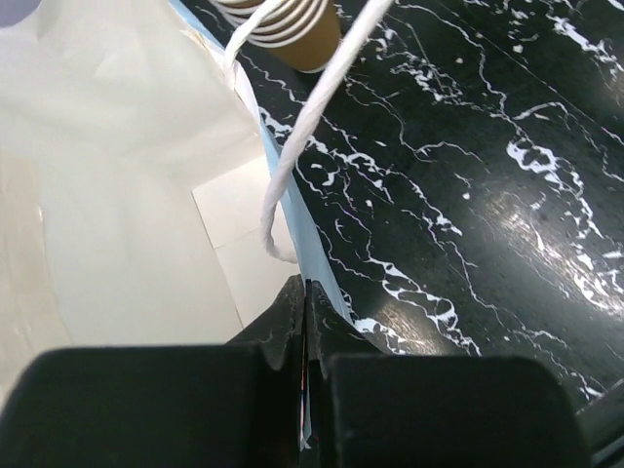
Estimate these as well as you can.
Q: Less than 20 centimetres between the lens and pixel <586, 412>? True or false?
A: false
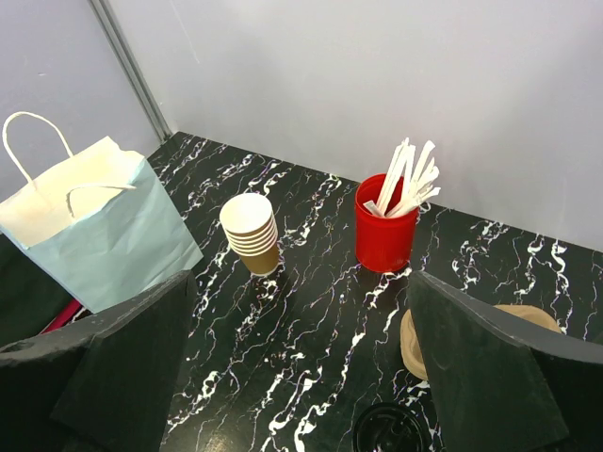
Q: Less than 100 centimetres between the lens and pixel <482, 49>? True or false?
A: true
